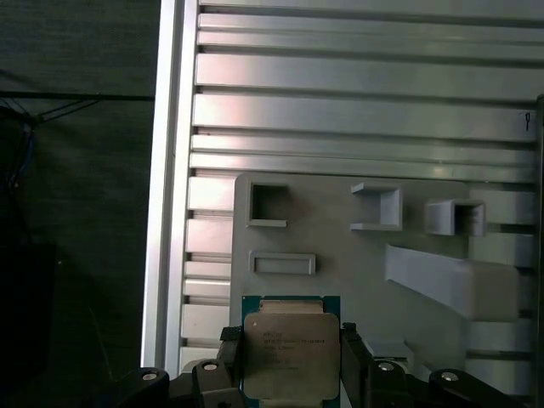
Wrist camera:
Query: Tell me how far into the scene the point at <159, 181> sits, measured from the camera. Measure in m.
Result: 0.319 m
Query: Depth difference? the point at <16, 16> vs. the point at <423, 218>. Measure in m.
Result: 0.909 m
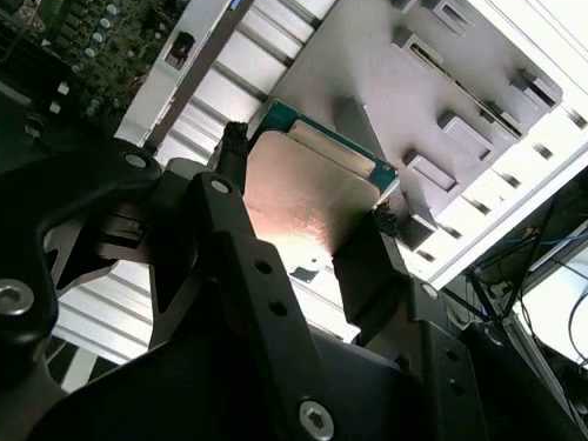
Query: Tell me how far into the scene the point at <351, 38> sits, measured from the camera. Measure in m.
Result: 0.403 m
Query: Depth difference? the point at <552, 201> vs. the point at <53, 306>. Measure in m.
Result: 1.403 m
